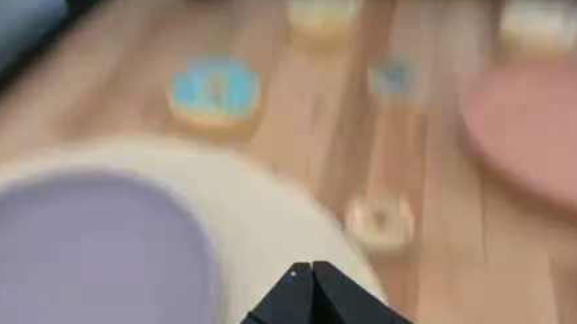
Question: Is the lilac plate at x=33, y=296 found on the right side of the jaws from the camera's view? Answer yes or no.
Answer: no

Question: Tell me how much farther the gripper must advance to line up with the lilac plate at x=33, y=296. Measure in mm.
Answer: Roughly 131 mm ahead of the tips.

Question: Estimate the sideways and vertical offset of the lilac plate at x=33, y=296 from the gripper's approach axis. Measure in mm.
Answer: You'd move 159 mm left and 85 mm down.

